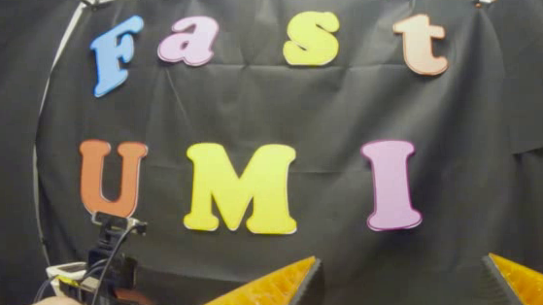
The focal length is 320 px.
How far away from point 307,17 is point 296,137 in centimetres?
52.8

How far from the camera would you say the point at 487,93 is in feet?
2.791

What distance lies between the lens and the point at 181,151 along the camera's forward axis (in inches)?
40.59

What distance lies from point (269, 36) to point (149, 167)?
0.670 metres

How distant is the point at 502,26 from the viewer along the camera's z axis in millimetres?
827

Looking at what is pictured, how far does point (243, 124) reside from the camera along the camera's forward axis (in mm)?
1019

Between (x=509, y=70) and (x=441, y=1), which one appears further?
(x=441, y=1)

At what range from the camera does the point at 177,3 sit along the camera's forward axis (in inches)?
44.53

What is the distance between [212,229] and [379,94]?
73.0cm

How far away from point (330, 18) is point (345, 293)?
3.546 ft

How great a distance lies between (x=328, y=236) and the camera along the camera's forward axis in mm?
887

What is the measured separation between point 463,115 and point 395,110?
236mm

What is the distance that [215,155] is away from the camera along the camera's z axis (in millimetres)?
1011

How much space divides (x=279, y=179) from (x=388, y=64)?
56.7 centimetres

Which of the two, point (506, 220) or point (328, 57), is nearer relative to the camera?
point (506, 220)

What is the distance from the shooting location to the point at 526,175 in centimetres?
70.6

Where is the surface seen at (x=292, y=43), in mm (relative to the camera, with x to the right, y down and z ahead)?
(54, -438, 1061)

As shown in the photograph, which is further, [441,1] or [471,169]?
[441,1]

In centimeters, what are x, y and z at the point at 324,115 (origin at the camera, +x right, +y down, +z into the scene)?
(16.9, -13.5, 98.3)

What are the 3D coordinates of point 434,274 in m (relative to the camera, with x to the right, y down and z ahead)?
(0.465, 0.442, 0.798)

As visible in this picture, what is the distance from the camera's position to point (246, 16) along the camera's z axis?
3.666 feet
